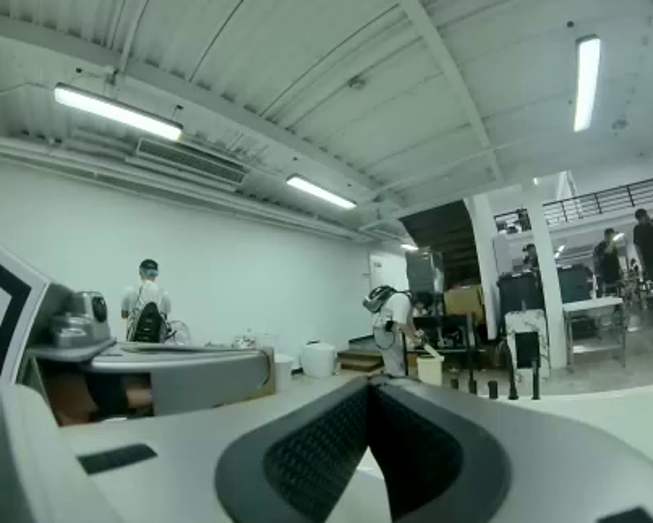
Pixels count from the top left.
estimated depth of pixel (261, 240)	4.05 m
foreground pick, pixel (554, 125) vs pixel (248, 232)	Pixel (554, 125)
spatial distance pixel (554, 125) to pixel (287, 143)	3.12 m
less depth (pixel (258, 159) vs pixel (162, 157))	Pixel (162, 157)
